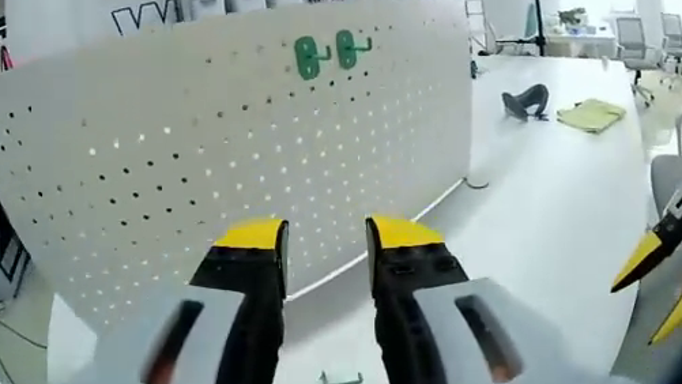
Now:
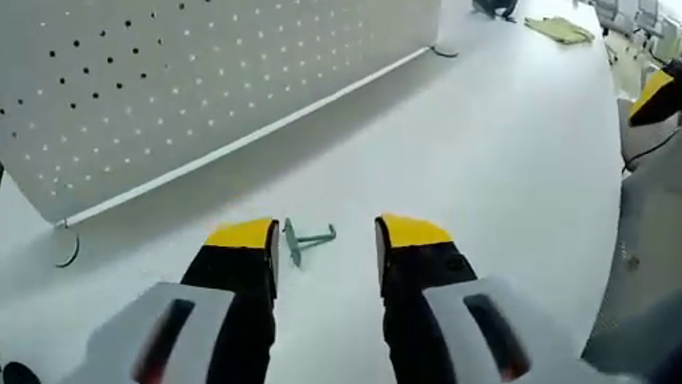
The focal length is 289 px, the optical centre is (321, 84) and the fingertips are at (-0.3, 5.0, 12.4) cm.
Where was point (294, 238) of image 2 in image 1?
out of view
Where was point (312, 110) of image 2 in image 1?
[346, 269]
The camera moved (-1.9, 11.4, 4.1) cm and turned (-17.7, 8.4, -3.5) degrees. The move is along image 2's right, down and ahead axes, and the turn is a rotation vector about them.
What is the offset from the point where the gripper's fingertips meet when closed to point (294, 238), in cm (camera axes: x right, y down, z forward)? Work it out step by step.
Match in image 1: out of view, so can't triangulate
Depth by eye ~ 21.0 cm
Right of the camera ~ -2.2 cm
Down from the camera ~ 12.5 cm
From the fingertips = (right, down, depth) - fingertips = (-2.2, 12.5, 21.0) - (-0.3, 5.0, 12.4) = (-1.9, 7.5, 8.6) cm
Would closing now pinch that exact spot? no
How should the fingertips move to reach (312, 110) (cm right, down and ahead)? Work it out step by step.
Match in image 1: (346, 269)
Lens distortion: too large to triangulate
Depth by eye ~ 39.3 cm
Right of the camera ~ -1.2 cm
Down from the camera ~ 3.7 cm
From the fingertips = (right, down, depth) - fingertips = (-1.2, 3.7, 39.3) - (-0.3, 5.0, 12.4) = (-0.9, -1.3, 26.9) cm
Would closing now pinch that exact spot? no
